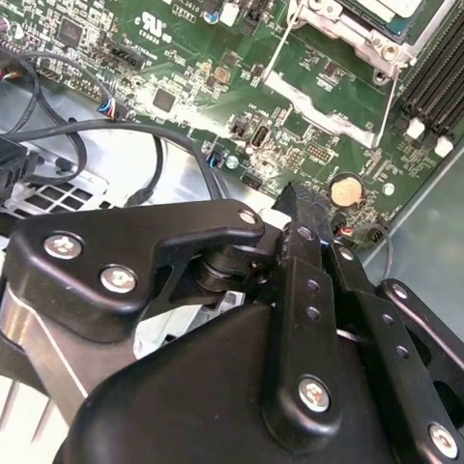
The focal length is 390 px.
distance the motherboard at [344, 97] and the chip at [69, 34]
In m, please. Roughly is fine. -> around 0.15 metres
